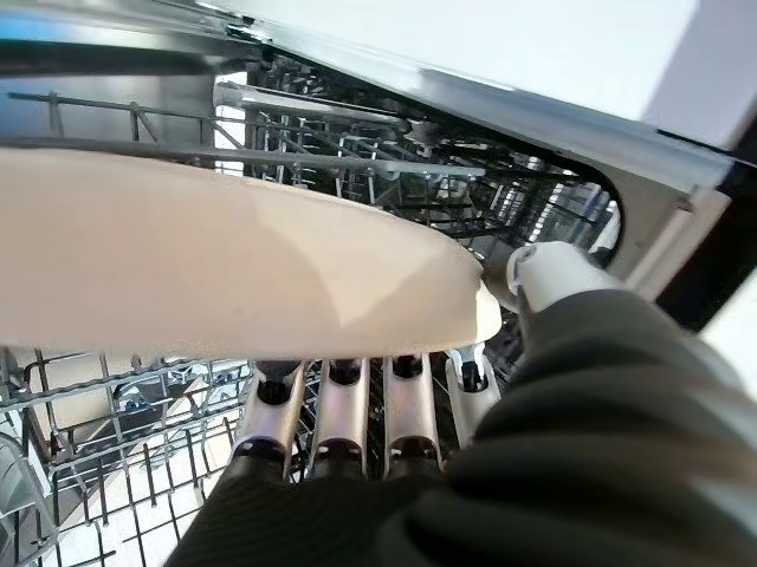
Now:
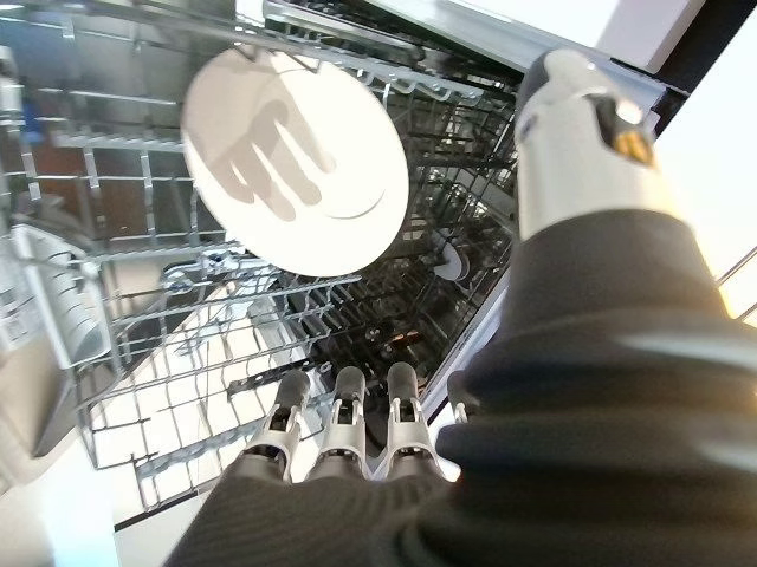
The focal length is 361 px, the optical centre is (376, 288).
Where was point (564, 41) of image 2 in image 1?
[586, 111]
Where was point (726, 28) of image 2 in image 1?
out of view
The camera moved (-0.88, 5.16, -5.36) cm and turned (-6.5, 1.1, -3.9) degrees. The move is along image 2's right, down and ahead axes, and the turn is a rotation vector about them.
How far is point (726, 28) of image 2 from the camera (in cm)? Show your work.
Same point in image 1: out of view, so can't triangulate
Depth ≈ 14.8 cm
